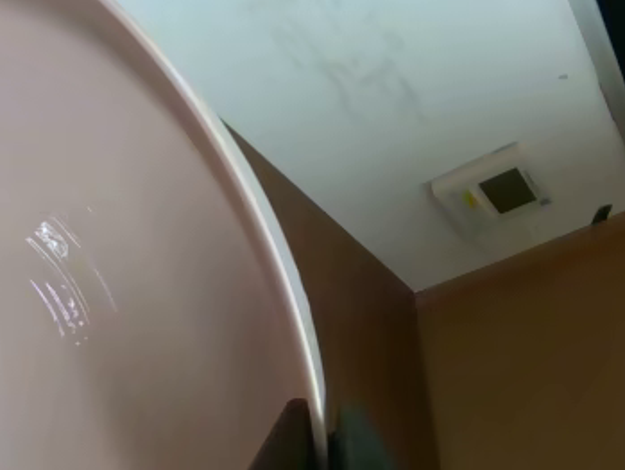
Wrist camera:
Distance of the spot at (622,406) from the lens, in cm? In camera coordinates, the spot at (622,406) has a depth of 70.4 centimetres.
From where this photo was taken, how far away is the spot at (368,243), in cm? The distance between the lens and the spot at (368,243) is 85.7 centimetres.
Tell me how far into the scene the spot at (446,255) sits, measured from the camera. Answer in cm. From the lens, the spot at (446,255) is about 89.1 centimetres away.
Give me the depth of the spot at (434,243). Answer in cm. The z-distance from the camera to the spot at (434,243) is 86.4 centimetres.
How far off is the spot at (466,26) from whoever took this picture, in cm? Seen from the camera, the spot at (466,26) lies at a depth of 58.3 centimetres.
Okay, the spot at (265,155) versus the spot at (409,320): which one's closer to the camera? For the spot at (265,155) versus the spot at (409,320), closer to the camera is the spot at (265,155).
